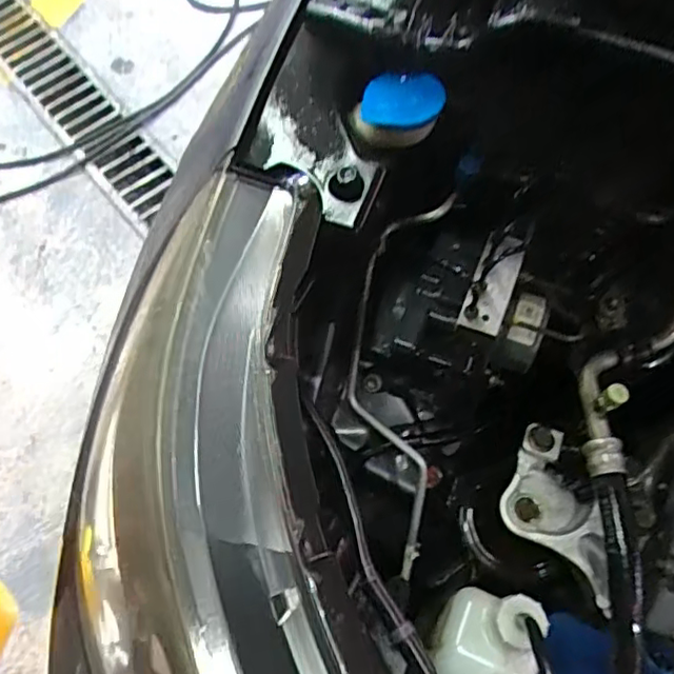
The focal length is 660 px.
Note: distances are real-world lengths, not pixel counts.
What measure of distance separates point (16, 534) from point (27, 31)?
1548 mm

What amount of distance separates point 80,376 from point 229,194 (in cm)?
121.1

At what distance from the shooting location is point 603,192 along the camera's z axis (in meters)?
0.496

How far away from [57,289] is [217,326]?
4.674 ft

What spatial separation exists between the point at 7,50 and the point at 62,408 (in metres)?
1.319

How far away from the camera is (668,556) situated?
1.893 ft

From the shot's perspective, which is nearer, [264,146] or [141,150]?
[264,146]

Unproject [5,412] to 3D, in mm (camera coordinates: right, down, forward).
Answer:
(-761, 173, 1528)

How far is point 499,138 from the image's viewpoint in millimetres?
497

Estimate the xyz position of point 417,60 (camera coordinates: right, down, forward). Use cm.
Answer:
(5.9, -20.2, 48.5)

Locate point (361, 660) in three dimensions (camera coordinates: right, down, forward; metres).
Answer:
(0.013, 0.176, 0.361)

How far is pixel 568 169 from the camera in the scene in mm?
496

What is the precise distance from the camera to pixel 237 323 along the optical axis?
426 millimetres

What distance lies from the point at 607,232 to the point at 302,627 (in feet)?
1.162

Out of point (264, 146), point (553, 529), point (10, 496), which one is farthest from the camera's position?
point (10, 496)

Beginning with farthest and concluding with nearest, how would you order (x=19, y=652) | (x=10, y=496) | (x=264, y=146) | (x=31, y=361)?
(x=31, y=361)
(x=10, y=496)
(x=19, y=652)
(x=264, y=146)

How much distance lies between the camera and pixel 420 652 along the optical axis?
0.393 m

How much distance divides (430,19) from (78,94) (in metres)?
1.691

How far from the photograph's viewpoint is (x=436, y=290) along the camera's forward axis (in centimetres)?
50.5

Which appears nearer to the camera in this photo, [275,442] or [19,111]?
[275,442]

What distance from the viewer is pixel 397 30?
481mm

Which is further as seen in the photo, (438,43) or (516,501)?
(516,501)

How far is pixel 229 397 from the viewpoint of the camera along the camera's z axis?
0.416 metres
